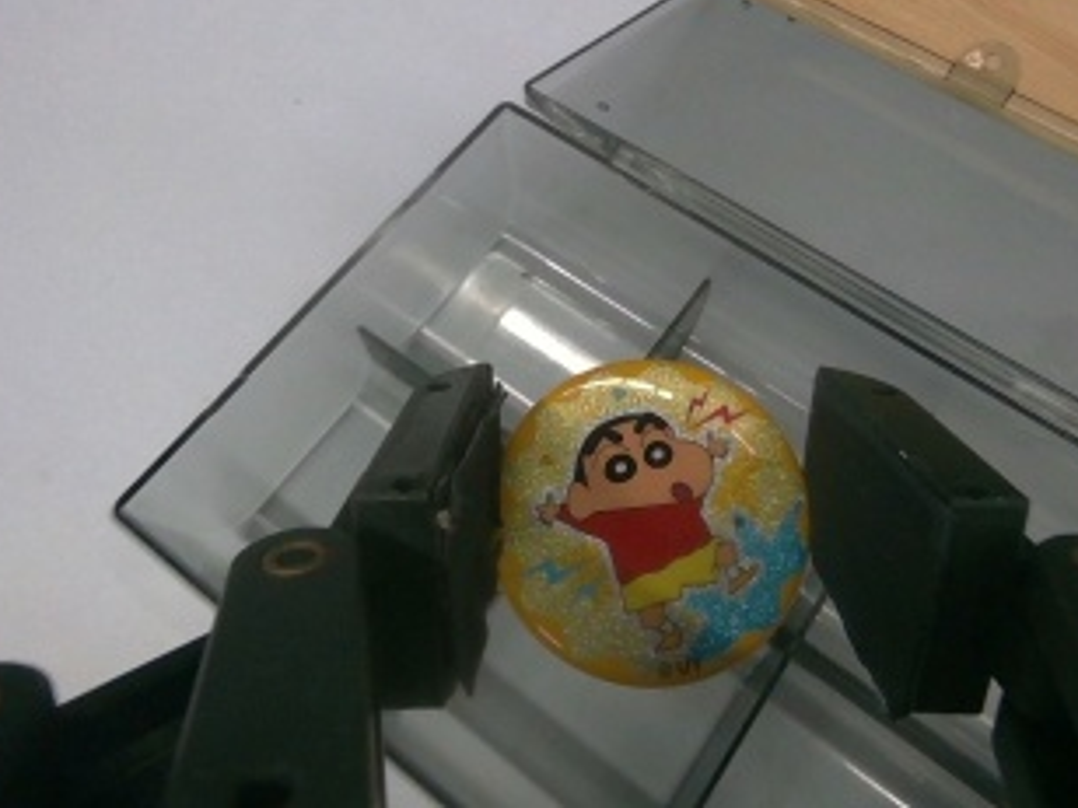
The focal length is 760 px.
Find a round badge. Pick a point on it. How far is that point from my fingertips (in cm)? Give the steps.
Where the fingertips would meet: pixel (636, 432), depth ≈ 11.2 cm
Round badge: pixel (652, 480), depth ≈ 8.7 cm
Ahead = object depth - fingertip depth = 8.7 - 11.2 = -2.5 cm
Right of the fingertips ≈ 0.0 cm
Down from the fingertips ≈ 0.4 cm
Distance = √(ahead² + right² + down²) = √((-2.5)² + 0.0² + 0.4²) = 2.5 cm
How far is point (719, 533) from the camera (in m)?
0.086
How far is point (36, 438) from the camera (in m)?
0.195
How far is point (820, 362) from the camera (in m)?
0.186
